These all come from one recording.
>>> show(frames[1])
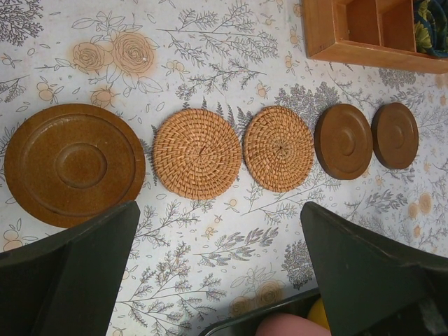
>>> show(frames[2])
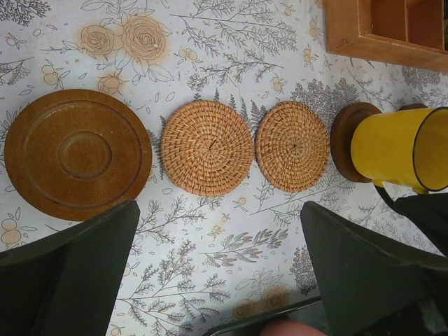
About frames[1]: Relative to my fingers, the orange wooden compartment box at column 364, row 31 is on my right.
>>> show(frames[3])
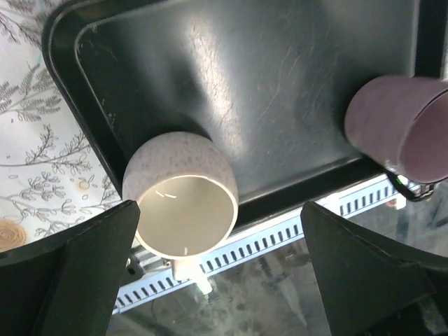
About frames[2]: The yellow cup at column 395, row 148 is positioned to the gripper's right.
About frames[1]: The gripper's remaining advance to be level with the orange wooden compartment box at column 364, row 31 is 0.315 meters.
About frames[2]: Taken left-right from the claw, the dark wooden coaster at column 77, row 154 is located 0.119 meters to the left.
